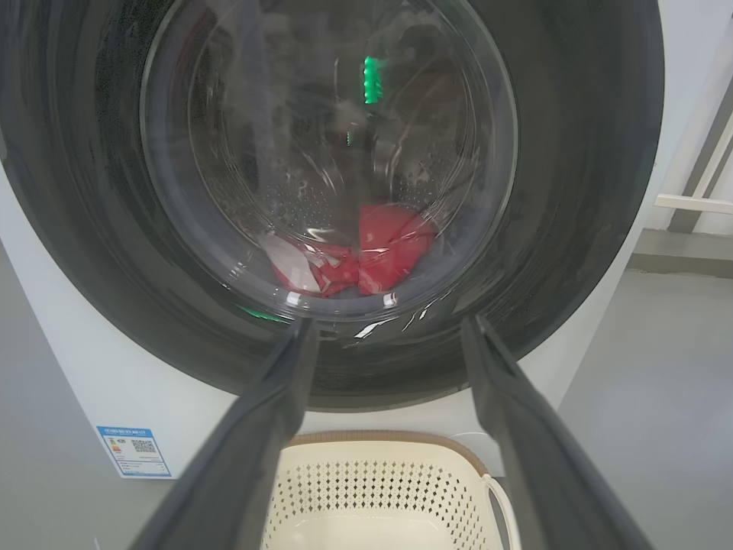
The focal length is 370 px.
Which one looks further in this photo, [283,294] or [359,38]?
[283,294]

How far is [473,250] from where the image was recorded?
14.33 inches

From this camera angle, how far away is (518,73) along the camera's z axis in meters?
0.262

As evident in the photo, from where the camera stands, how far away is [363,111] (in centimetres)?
36.2

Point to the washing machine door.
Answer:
(329,168)

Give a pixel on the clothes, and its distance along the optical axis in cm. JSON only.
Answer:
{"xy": [373, 259], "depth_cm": 42.1}

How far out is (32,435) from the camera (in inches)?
23.93

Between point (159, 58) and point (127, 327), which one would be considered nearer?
point (159, 58)

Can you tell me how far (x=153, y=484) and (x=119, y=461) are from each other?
0.075 meters

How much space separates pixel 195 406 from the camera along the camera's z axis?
17.66 inches

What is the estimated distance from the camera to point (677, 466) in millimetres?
594

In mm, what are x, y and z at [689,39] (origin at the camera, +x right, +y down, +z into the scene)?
(247, -182, 268)

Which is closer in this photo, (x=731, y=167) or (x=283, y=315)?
(x=283, y=315)

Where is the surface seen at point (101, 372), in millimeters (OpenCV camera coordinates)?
(-294, 109, 420)

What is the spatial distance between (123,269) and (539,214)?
1.151 feet

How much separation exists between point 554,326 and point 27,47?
1.472 feet

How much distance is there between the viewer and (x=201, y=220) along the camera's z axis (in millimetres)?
369

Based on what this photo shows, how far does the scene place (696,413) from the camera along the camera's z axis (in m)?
0.701

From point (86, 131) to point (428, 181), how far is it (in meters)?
0.291
